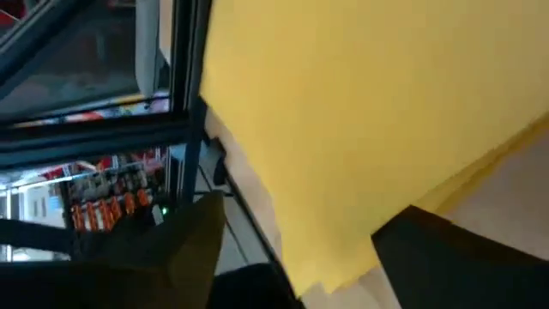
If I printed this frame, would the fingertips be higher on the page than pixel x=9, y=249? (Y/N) Y
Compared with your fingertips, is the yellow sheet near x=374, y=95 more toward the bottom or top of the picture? top
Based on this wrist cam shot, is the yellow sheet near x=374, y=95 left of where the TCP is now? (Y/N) N
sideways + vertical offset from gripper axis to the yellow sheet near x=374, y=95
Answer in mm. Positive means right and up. 36, 37
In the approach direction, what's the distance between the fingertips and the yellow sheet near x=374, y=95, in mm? 34
